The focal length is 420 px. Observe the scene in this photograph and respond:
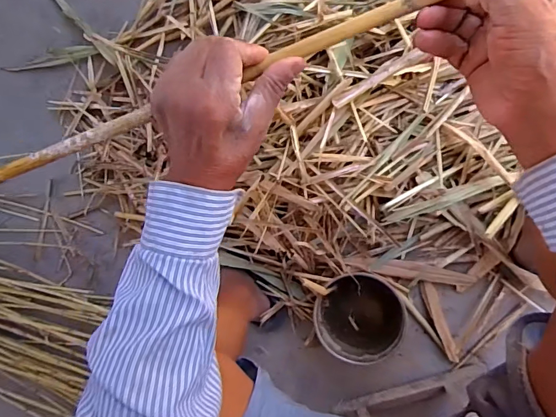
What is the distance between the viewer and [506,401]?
1.410 ft

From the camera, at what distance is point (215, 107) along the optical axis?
284 millimetres

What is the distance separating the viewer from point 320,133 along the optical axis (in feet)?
2.285

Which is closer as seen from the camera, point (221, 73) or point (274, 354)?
point (221, 73)

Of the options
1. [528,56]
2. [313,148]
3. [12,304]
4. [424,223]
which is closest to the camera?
[528,56]

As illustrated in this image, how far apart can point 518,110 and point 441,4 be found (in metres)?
0.096

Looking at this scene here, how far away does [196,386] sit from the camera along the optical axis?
1.145 feet

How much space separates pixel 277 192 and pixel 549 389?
447 mm

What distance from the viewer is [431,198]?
727 mm

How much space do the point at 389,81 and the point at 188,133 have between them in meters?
0.482

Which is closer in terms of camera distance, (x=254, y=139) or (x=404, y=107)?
(x=254, y=139)

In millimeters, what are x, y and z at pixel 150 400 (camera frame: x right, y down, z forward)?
(-98, 148, 324)

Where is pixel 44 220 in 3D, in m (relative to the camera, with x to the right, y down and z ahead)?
(-0.549, 0.028, 0.992)

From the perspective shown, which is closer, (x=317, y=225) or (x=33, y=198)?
(x=317, y=225)

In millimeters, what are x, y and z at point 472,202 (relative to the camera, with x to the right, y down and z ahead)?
(338, -11, 732)

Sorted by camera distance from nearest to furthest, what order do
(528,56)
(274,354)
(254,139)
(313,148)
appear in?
(528,56), (254,139), (313,148), (274,354)

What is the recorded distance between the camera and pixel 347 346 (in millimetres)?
785

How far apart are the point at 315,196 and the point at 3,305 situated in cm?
80.2

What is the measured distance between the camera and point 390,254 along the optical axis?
0.781m

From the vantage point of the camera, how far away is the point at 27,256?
0.981 metres

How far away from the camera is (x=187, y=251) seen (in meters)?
0.334

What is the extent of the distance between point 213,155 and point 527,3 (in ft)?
0.725

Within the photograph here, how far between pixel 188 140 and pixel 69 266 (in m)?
0.809
